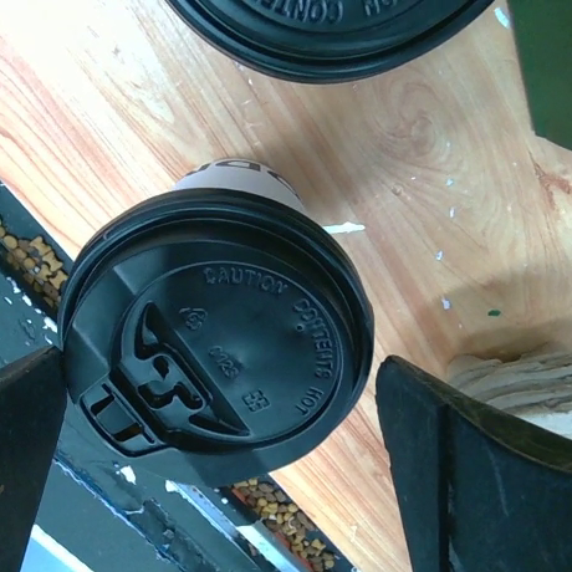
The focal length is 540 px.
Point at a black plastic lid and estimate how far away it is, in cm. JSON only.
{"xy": [218, 320], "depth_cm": 13.4}
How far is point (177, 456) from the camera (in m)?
0.153
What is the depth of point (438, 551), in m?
0.098
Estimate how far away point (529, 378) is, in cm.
21.6
